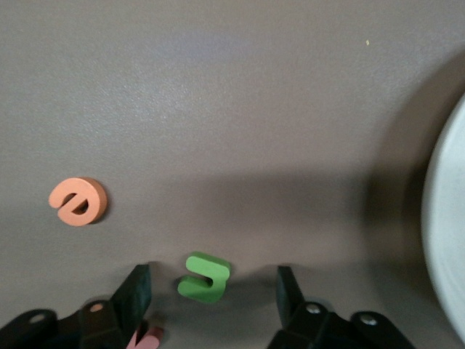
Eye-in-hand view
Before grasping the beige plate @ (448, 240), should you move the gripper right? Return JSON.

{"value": true}

